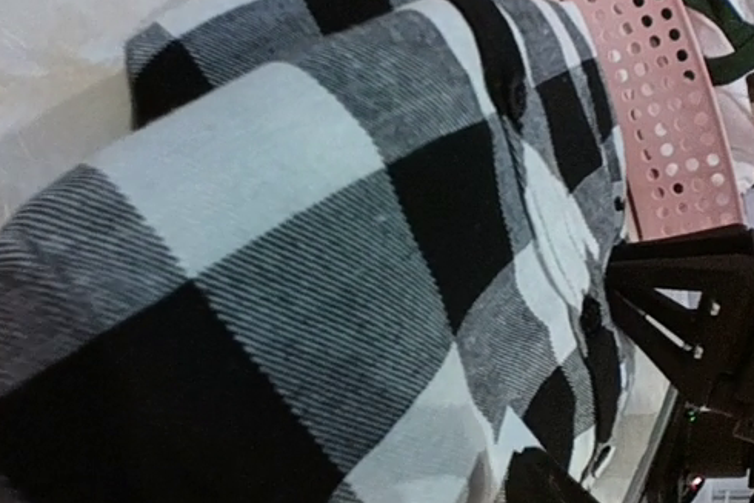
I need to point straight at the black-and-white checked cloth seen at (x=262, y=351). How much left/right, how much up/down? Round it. left 1 centimetre, up 4 centimetres
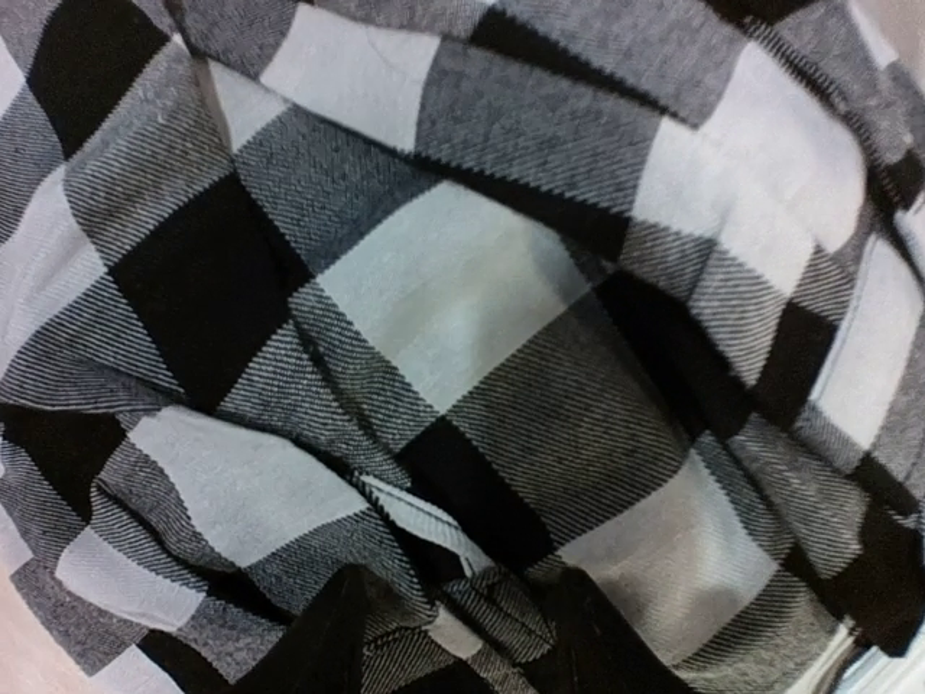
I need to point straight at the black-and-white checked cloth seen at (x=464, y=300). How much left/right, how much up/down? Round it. right 0 centimetres, up 6 centimetres
